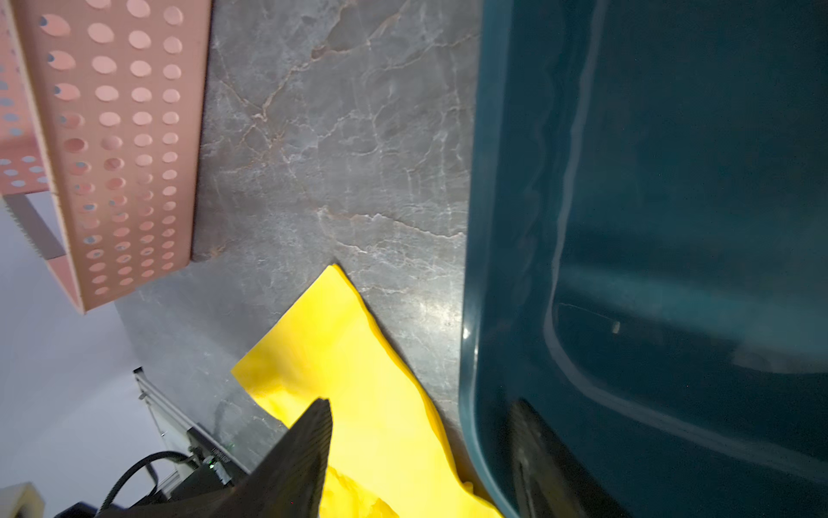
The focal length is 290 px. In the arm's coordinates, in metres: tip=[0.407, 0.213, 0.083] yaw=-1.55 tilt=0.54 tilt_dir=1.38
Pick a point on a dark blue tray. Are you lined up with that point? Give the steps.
Dark blue tray: pixel (645, 304)
Spot straight below the gripper: (479, 314)
Error right in the image ≈ 0.063 m
Error up in the image ≈ 0.024 m
Image right, in the arm's axes = (cos(yaw), sin(yaw)) = (cos(-1.55), sin(-1.55)) = (0.021, -1.000)
Image up, in the arm's axes = (-sin(yaw), cos(yaw)) = (1.000, 0.021)
Move = error right × image right + error up × image up = 0.063 × (0.021, -1.000) + 0.024 × (1.000, 0.021) = (0.025, -0.062) m
Target = tip + move = (0.407, 0.213) + (0.025, -0.062) = (0.432, 0.151) m
Length of the move = √(0.025² + (-0.062)²) = 0.067 m
Lined up (within 0.02 m)? 0.067 ≥ 0.02, so no
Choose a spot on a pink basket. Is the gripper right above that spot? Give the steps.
Pink basket: pixel (101, 101)
Spot straight below the gripper: (479, 314)
Error right in the image ≈ -0.206 m
Error up in the image ≈ 0.095 m
Image right, in the arm's axes = (cos(yaw), sin(yaw)) = (cos(-1.55), sin(-1.55)) = (0.021, -1.000)
Image up, in the arm's axes = (-sin(yaw), cos(yaw)) = (1.000, 0.021)
Move = error right × image right + error up × image up = -0.206 × (0.021, -1.000) + 0.095 × (1.000, 0.021) = (0.091, 0.208) m
Target = tip + move = (0.407, 0.213) + (0.091, 0.208) = (0.498, 0.421) m
Length of the move = √(0.091² + 0.208²) = 0.227 m
Lined up (within 0.02 m)? 0.227 ≥ 0.02, so no
